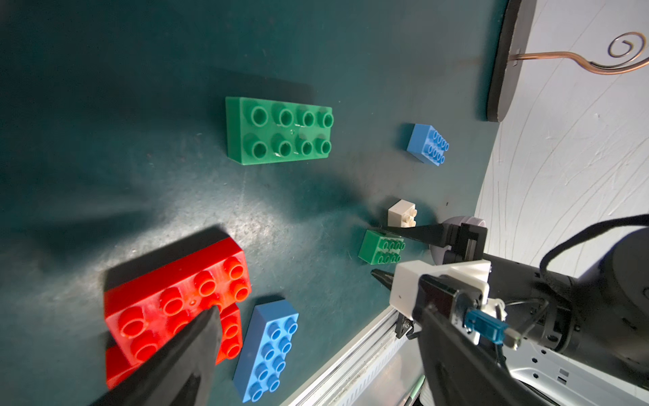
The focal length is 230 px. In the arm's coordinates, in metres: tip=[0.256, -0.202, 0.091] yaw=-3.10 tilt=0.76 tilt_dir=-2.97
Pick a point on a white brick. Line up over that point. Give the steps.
White brick: pixel (403, 212)
Spot straight below the gripper: (239, 245)
Error right in the picture ≈ 0.190 m
Error up in the picture ≈ -0.034 m (measured in the arm's xy plane; from this camera angle, the point appears above the landing spot)
Picture right, in the arm's axes = (cos(yaw), sin(yaw)) = (cos(-3.10), sin(-3.10)) = (-0.999, -0.042)
Picture up, in the arm's axes = (-sin(yaw), cos(yaw)) = (0.042, -0.999)
Move = error right * picture right + error up * picture up = 0.190 * (-0.999, -0.042) + (-0.034) * (0.042, -0.999) = (-0.191, 0.026) m
New position = tip + move = (0.256, -0.202) + (-0.191, 0.026) = (0.065, -0.176) m
Distance to move = sqrt((-0.191)^2 + 0.026^2) = 0.193 m
Lined up before moving (within 0.02 m)? 0.193 >= 0.02, so no
